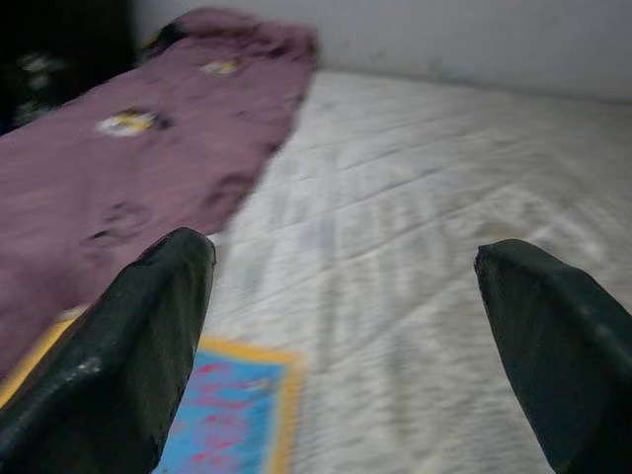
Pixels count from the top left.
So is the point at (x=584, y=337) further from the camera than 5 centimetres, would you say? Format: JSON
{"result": true}
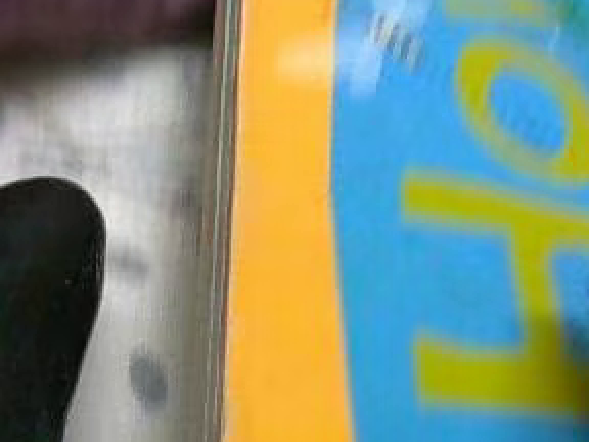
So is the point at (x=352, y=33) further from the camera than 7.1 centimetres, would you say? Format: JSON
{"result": true}
